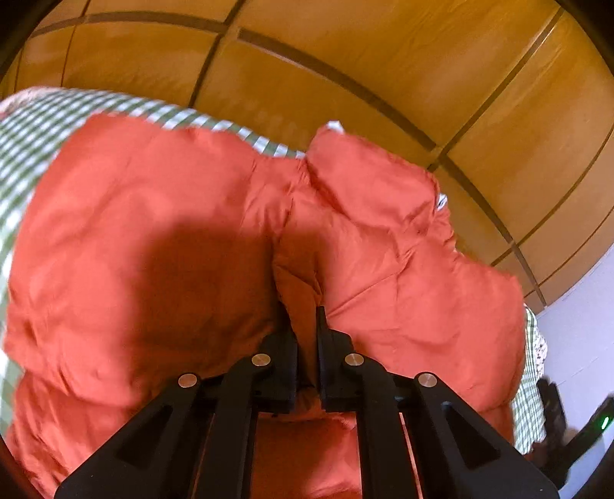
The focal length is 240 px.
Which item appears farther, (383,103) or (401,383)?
(383,103)

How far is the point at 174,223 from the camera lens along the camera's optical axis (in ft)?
0.319

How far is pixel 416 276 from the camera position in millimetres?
151

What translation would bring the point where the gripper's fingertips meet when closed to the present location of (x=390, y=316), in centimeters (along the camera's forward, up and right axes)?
(0.4, -0.3, 5.1)

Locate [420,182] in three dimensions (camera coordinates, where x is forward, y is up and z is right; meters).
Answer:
(0.210, 0.073, 0.112)

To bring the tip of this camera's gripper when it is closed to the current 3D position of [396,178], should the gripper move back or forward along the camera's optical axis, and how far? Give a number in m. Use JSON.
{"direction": "forward", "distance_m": 0.078}

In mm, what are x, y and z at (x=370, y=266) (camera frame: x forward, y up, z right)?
(139, -7, 38)

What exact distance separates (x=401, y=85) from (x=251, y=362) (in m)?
0.342

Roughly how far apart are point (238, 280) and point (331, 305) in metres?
0.051

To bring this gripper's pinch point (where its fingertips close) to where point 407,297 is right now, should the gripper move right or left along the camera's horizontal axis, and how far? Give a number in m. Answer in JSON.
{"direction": "right", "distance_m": 0.065}

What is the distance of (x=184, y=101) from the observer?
277 millimetres

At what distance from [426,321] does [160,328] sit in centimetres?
15.1

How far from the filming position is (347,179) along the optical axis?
0.688 ft

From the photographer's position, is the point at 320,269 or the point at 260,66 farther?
the point at 260,66

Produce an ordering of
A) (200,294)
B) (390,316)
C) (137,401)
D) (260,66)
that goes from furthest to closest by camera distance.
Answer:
(260,66)
(390,316)
(200,294)
(137,401)

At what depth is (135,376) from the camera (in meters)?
0.062

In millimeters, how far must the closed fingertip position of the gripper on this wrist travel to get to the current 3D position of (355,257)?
44

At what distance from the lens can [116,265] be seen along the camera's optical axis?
7.3 cm

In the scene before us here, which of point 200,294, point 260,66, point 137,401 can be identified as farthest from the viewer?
point 260,66

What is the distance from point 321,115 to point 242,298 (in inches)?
11.38

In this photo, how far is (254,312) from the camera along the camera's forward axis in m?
0.103

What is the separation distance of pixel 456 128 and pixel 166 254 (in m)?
0.383

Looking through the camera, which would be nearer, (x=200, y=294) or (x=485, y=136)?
(x=200, y=294)

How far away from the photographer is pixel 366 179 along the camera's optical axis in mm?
209

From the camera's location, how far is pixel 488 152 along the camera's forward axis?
27.4cm

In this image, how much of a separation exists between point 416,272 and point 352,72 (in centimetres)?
26.3

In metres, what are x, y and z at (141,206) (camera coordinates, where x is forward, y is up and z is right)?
(0.088, 0.023, -0.077)
